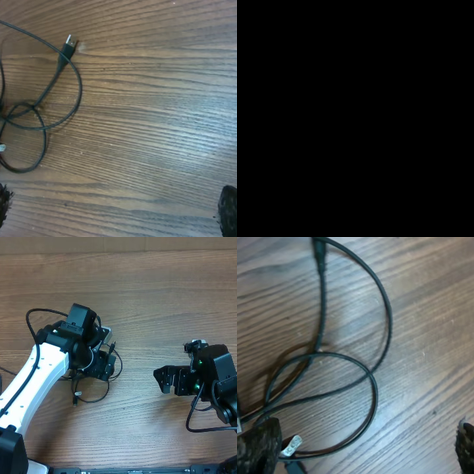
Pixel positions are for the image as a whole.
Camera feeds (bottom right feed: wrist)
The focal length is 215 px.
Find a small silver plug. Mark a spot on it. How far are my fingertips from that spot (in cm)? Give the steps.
Where the fingertips would meet: pixel (369, 431), depth ≈ 9.5 cm
Small silver plug: pixel (292, 447), depth ≈ 19.9 cm
Forward = object depth − fingertip depth = 19.9 − 9.5 = 10.4 cm
Right of the fingertips ≈ -7.3 cm
Down from the fingertips ≈ 5.2 cm
Straight-line distance = √(forward² + right² + down²) = √(10.4² + (-7.3)² + 5.2²) = 13.7 cm
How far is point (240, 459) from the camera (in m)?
0.067
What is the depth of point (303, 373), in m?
0.184
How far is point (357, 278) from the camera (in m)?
0.179
